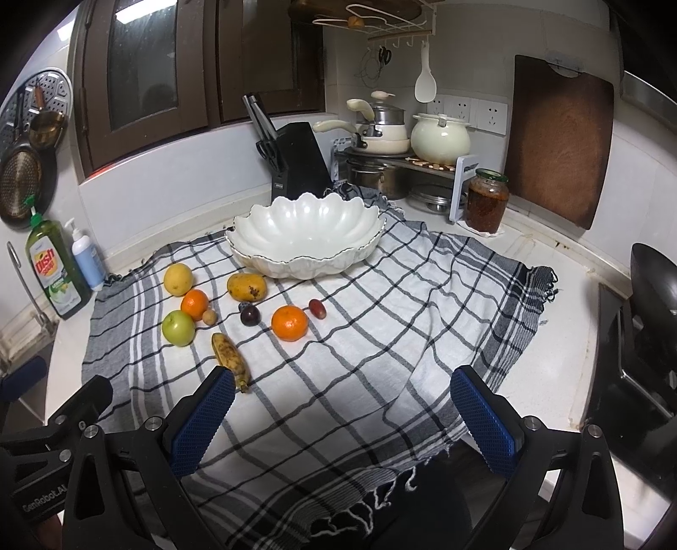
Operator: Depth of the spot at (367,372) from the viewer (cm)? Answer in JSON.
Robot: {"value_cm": 28.3}
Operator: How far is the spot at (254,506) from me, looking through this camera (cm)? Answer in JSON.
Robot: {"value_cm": 16.5}
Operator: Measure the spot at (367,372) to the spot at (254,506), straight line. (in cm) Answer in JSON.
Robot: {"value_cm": 19.0}
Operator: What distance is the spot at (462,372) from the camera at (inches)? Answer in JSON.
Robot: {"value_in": 3.7}
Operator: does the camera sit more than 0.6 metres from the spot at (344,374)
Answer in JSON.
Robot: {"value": false}
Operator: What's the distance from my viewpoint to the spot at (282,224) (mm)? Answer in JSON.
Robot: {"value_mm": 544}
